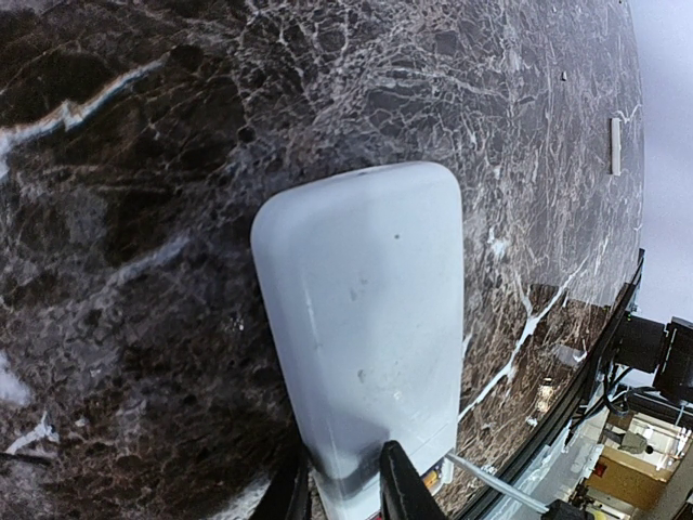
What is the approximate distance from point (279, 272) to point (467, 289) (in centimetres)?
8.9

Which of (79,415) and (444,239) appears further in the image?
(444,239)

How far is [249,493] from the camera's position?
3.55 inches

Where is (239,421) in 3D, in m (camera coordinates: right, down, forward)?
(-0.024, 0.040, 0.085)

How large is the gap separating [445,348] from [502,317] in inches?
2.91

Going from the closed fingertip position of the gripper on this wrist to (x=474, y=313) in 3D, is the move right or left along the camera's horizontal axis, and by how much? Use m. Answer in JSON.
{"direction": "right", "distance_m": 0.052}

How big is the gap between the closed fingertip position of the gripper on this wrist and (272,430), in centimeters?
2.2

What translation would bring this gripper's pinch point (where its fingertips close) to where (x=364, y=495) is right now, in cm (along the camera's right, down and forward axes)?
(0.6, 1.5, 0.2)

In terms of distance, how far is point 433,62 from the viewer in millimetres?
101

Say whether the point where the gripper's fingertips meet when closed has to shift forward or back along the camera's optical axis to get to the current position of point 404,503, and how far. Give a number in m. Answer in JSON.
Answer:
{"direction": "back", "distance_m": 0.030}

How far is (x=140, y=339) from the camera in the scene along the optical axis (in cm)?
6.7

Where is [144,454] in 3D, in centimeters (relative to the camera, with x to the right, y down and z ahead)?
(-4.5, 4.5, 7.0)

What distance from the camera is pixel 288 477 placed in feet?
0.24

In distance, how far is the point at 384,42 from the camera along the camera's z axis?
89 millimetres

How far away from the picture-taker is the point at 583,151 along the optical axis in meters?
0.19

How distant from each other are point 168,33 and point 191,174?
0.097 feet

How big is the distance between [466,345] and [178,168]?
0.12 meters

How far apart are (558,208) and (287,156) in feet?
0.54

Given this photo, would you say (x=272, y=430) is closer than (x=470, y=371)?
Yes

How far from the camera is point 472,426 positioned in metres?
0.16

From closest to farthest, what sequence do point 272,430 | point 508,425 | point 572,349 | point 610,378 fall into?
point 272,430, point 508,425, point 572,349, point 610,378

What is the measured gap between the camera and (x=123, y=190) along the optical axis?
6.0 centimetres

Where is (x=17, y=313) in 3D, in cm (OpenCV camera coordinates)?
(-5.9, 1.0, 5.1)

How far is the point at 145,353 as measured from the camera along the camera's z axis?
0.07 meters

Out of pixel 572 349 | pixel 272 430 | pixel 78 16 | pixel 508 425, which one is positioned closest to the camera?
pixel 78 16

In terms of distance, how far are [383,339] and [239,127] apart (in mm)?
55
